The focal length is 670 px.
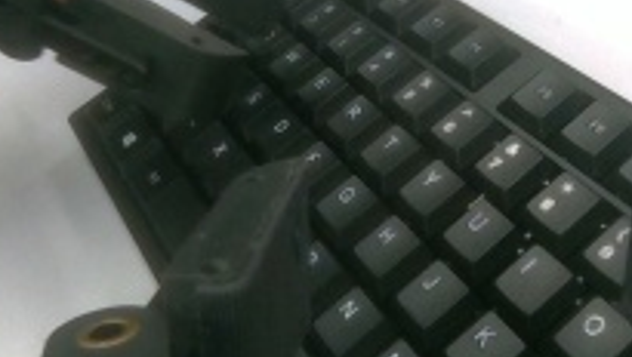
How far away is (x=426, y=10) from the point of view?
0.22 m

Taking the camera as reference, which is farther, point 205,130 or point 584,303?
point 205,130

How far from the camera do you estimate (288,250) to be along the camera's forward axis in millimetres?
85

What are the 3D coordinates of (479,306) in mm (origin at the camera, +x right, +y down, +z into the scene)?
(38, 30, 152)

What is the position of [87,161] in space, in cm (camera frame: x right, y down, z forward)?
(-8.4, -0.7, 26.6)

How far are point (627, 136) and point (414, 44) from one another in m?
0.08

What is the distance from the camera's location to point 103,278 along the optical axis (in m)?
0.23

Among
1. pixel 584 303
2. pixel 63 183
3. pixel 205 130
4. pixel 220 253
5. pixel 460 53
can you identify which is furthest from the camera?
pixel 63 183

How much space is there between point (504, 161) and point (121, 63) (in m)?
0.10

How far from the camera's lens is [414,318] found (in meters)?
0.15

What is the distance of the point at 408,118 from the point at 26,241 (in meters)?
0.15

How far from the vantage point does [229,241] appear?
7.8cm

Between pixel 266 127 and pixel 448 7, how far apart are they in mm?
69

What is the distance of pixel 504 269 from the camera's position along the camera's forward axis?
155mm

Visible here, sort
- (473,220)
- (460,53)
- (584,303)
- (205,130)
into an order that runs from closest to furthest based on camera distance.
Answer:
1. (584,303)
2. (473,220)
3. (460,53)
4. (205,130)

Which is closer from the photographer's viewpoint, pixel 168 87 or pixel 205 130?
pixel 168 87

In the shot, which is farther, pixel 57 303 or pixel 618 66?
pixel 57 303

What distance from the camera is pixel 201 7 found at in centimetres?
21.0

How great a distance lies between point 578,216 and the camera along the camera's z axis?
5.94 inches

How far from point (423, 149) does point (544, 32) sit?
0.07 metres

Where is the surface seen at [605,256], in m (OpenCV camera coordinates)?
(0.065, 0.018, 0.143)

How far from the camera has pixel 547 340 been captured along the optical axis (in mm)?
141
